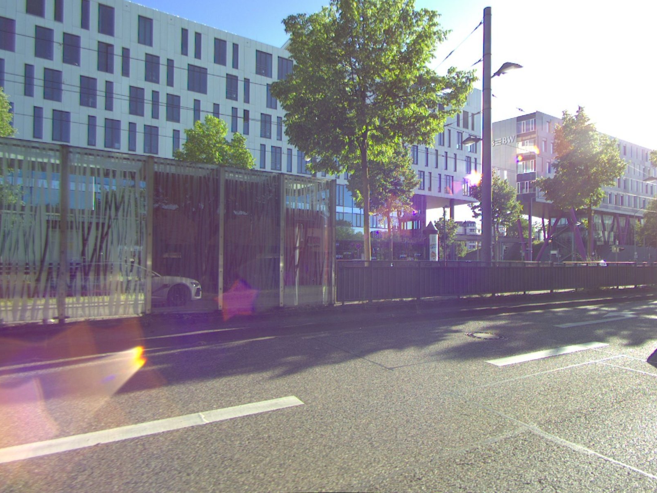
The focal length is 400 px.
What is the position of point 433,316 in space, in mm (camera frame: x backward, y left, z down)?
(-9139, -2376, 1527)

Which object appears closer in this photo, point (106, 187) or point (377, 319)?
point (106, 187)

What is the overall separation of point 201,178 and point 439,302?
6287mm

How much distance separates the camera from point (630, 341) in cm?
714

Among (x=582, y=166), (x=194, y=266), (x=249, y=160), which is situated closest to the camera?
(x=194, y=266)

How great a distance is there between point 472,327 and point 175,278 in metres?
5.75

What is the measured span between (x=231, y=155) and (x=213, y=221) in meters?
12.1

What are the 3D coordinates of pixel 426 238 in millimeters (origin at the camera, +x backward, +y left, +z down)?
(-41879, -10238, -785)

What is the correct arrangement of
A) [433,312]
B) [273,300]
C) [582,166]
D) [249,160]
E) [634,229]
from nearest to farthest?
[273,300], [433,312], [582,166], [249,160], [634,229]

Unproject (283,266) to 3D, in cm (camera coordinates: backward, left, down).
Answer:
(-829, 93, 39)

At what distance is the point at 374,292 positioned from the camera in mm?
9203

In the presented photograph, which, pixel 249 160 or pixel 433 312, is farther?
pixel 249 160

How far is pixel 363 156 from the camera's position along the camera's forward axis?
9.51 m

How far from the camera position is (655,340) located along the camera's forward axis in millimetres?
7277

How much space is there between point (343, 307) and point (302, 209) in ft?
7.18

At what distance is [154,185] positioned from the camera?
7005mm

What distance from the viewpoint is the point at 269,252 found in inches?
319

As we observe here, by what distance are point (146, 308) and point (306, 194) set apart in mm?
3657

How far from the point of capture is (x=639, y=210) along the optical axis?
76.7m

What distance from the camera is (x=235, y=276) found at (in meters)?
7.69

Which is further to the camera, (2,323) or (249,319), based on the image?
(249,319)

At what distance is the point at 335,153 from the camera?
8.78 m

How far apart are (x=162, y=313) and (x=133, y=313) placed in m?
0.44
